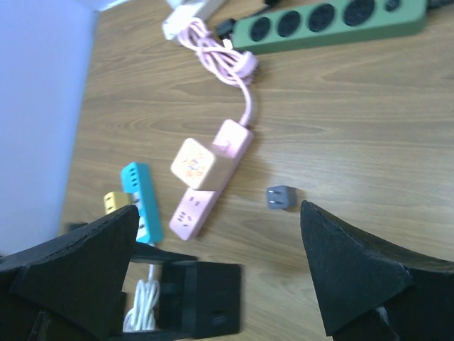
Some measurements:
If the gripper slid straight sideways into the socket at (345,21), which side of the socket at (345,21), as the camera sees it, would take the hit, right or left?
left

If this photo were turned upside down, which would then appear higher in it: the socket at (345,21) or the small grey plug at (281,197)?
the small grey plug

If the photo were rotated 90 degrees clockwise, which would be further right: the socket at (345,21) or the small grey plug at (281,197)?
the socket

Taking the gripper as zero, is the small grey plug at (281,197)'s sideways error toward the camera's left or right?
right

